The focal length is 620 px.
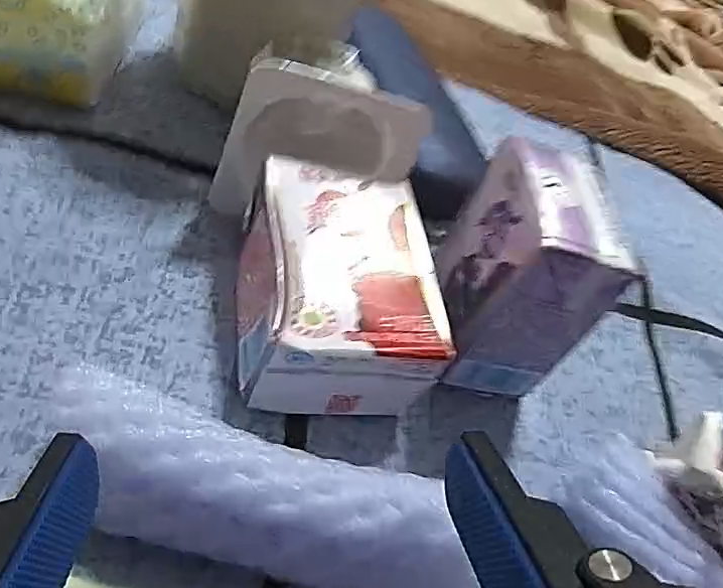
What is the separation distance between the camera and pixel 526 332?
17.8 centimetres

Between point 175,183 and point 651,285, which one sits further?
point 651,285

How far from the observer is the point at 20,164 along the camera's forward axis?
0.620 ft

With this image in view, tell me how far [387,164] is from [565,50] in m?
0.483

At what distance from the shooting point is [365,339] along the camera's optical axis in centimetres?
16.0

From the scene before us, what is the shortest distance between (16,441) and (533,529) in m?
0.123

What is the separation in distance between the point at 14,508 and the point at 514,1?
2.401ft

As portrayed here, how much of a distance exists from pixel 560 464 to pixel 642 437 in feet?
0.164

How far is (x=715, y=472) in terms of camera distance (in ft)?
0.529

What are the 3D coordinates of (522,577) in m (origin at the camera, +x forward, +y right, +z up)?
(0.080, 0.024, -0.040)

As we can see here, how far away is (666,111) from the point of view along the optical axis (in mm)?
626

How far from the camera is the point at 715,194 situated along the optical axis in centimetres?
48.7

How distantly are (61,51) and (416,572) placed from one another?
0.206 meters

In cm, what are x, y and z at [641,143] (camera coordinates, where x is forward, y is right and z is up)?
(44.5, 22.5, 11.5)

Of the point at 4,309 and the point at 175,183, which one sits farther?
the point at 175,183

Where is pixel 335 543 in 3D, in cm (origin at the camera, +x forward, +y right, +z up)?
(12.6, -0.4, -5.3)

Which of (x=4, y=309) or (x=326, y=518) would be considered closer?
(x=326, y=518)

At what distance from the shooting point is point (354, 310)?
0.165 m

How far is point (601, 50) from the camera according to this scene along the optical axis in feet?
2.245

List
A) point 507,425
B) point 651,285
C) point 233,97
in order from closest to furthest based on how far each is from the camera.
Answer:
point 507,425 → point 233,97 → point 651,285

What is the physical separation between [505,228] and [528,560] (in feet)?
0.362

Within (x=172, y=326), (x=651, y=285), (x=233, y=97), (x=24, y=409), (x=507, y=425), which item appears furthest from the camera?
(x=651, y=285)

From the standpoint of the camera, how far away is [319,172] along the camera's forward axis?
189mm
